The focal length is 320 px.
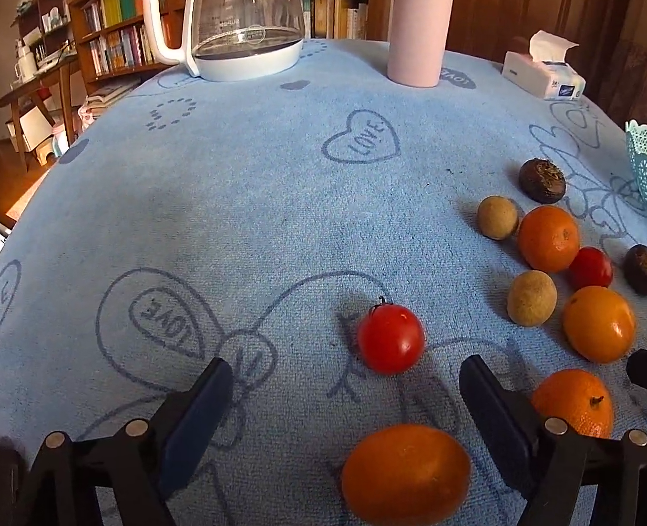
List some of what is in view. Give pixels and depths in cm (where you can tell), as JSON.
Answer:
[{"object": "tissue pack", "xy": [543, 74], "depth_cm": 32.3}, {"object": "pink tumbler", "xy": [420, 19], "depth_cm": 25.9}, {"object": "orange", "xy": [404, 475], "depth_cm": 7.3}, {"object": "glass kettle", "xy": [239, 24]}]

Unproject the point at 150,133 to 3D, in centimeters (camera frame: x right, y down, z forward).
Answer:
(-15.6, -11.5, 24.3)

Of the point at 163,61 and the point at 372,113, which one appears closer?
the point at 372,113

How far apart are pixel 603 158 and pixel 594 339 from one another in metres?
0.288

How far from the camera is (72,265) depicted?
156 millimetres

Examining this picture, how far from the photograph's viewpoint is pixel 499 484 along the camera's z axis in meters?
0.089

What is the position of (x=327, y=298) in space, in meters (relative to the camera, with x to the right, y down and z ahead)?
(0.002, 0.016, 0.149)

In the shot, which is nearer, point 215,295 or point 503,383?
point 503,383

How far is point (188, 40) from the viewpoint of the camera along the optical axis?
303 mm

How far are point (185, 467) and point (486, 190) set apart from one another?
229 millimetres

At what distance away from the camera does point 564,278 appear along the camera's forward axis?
153mm

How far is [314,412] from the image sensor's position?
11.4cm

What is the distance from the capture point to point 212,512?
0.086 meters

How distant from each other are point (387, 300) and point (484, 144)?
18.8 centimetres

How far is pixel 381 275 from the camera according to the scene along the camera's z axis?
157 millimetres

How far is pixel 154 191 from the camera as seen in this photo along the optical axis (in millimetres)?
196

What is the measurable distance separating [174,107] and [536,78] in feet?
1.563

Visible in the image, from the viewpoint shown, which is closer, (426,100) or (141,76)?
(426,100)
